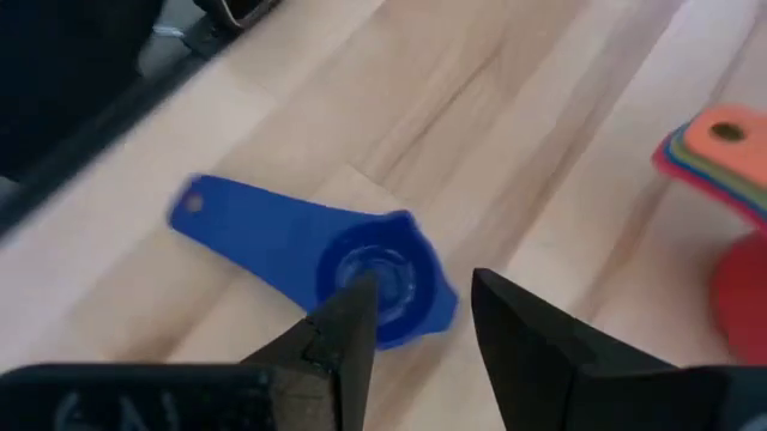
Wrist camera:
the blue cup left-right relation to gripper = left
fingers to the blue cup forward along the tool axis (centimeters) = 4.6
